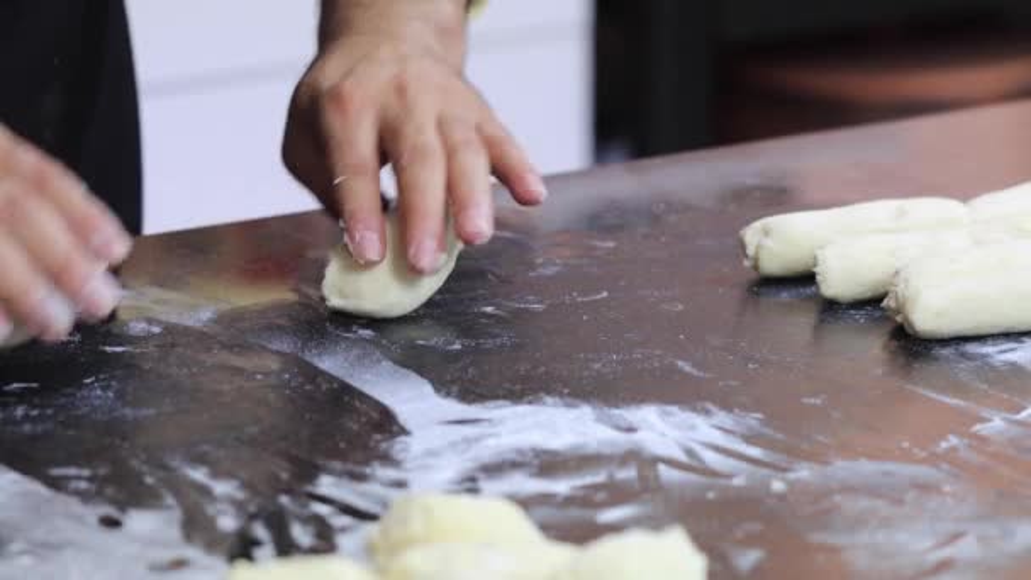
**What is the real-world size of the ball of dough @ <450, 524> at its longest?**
about 0.057 metres

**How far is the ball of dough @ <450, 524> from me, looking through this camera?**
about 0.848 metres

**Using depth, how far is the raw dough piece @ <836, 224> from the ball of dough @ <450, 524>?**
about 0.368 metres

